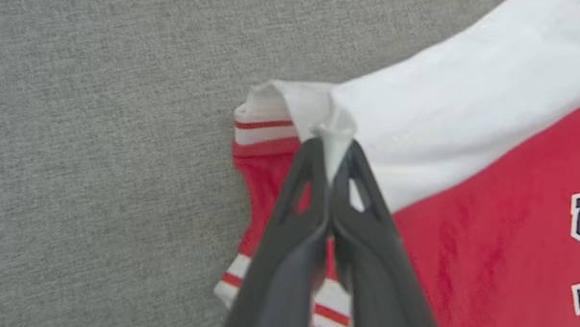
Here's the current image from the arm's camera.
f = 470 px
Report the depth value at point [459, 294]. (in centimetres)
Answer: about 19.2 centimetres
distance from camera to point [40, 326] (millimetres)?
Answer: about 171 millimetres
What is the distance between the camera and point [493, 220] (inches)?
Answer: about 7.9 inches
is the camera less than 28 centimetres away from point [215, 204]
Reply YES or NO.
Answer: YES
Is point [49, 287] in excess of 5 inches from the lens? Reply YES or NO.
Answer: YES
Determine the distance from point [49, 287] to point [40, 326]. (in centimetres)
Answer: about 1.3 centimetres
